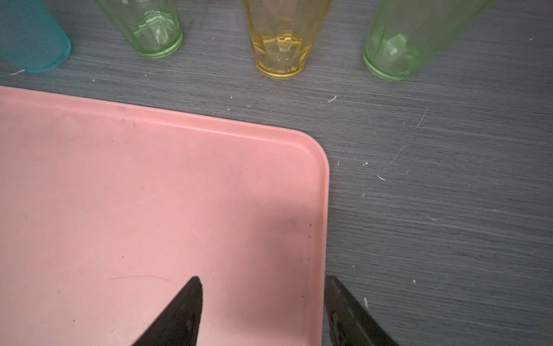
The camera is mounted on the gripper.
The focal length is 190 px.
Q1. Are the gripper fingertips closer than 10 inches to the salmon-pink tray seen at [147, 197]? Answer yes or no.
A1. yes

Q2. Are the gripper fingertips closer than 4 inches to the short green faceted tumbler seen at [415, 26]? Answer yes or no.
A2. no

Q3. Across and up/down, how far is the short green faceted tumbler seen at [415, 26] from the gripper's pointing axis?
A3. 4.9 inches to the right; 4.6 inches up

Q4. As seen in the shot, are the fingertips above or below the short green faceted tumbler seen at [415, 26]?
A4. below

